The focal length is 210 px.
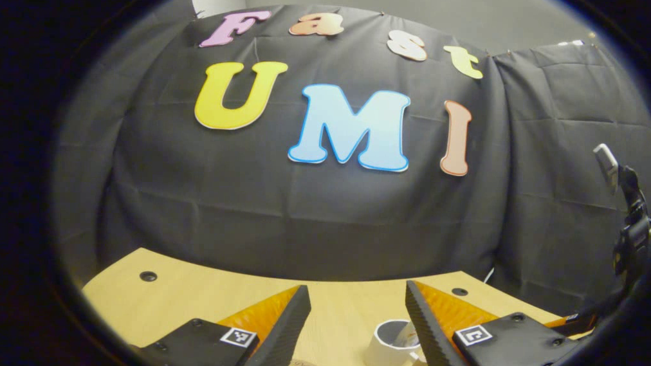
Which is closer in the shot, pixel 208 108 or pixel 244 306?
pixel 244 306

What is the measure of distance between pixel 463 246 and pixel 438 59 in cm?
104.0

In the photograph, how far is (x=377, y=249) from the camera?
2.243 ft

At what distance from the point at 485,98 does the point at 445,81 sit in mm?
261

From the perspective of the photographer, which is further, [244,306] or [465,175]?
[465,175]

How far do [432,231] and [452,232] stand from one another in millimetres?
108

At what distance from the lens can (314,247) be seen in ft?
2.214

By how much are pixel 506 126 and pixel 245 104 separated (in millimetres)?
1192

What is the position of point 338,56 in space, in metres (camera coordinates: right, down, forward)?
(0.026, -0.614, 0.729)

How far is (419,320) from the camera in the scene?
0.276ft

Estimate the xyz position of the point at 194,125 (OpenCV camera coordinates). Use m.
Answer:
(-0.510, -0.251, 0.646)

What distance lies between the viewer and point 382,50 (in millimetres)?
726

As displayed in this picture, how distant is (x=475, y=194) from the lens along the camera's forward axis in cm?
70.7

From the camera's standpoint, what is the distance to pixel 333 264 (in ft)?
2.215

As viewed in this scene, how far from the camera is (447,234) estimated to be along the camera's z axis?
0.706m

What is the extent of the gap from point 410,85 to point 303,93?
1.431 feet

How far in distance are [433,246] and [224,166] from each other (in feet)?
2.833

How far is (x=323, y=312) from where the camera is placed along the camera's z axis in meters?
0.408

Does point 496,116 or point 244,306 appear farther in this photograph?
point 496,116

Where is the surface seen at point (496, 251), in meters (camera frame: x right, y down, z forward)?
(0.805, 0.370, 0.680)

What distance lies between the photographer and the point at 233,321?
7.9 centimetres
